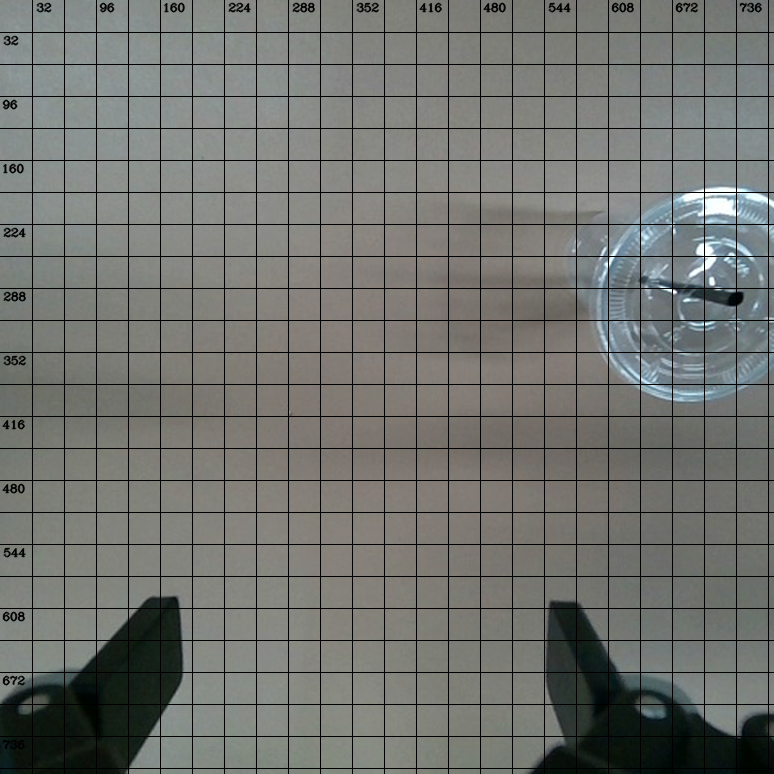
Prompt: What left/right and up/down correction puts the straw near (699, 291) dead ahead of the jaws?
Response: right by 14.0 centimetres, then up by 9.0 centimetres

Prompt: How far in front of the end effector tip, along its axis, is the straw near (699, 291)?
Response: 12.4 centimetres

